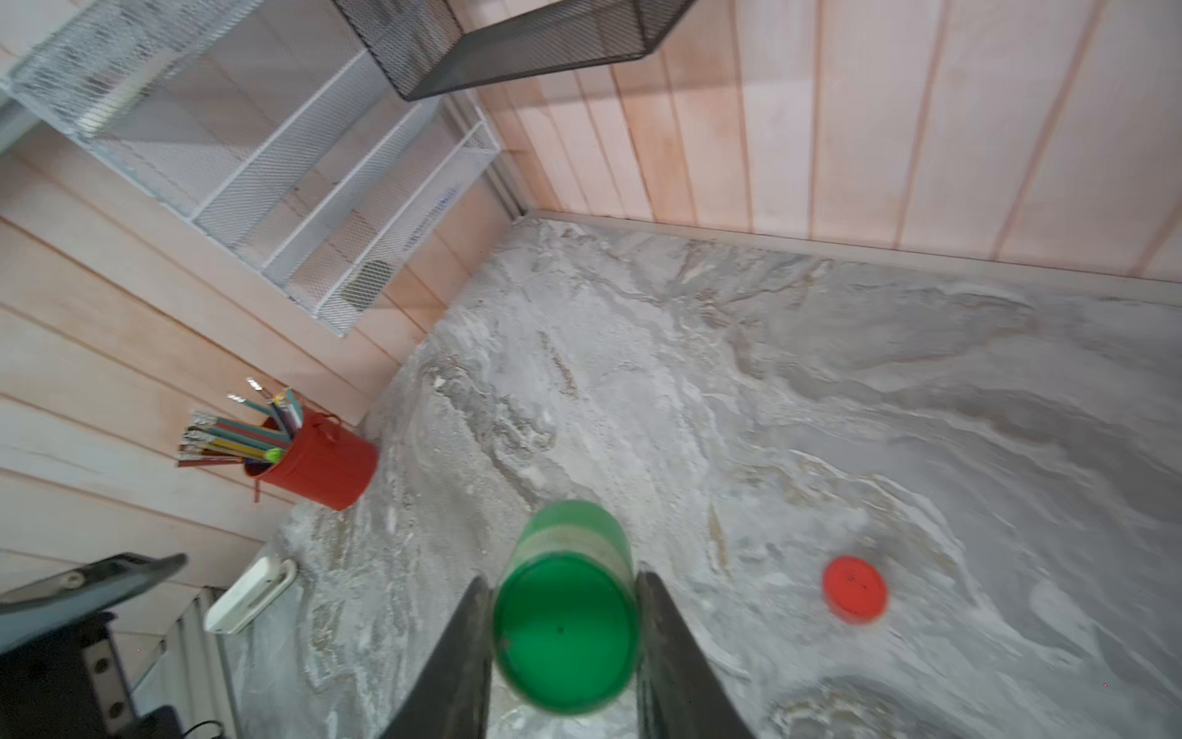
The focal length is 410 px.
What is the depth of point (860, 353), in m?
0.35
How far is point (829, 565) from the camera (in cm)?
28.9
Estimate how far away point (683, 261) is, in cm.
50.1
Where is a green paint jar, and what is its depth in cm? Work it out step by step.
Pixel: (564, 611)
Edges: (494, 607), (637, 607)
Apparent span = 637 - 494 = 143 px
True span ~ 2.9 cm
Depth = focal length * true span / apparent span = 410 * 2.9 / 143 = 8.3 cm
